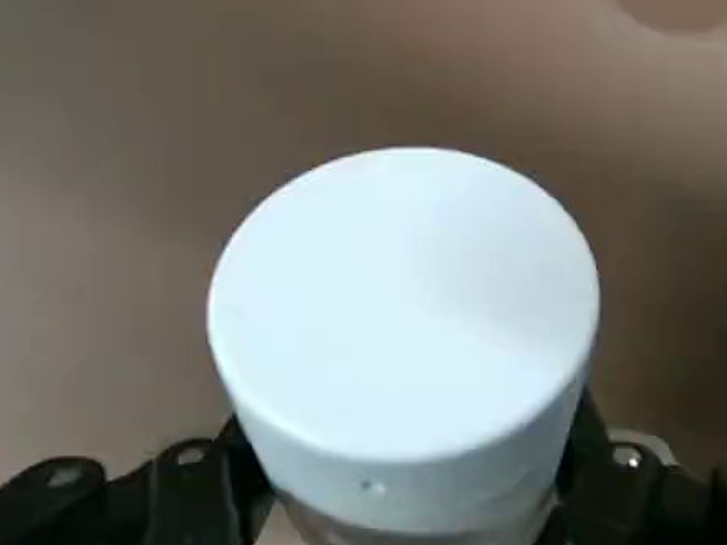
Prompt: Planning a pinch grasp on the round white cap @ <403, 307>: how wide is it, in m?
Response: ~0.054 m.

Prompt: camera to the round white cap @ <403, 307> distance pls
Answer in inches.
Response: ~3.6 in.

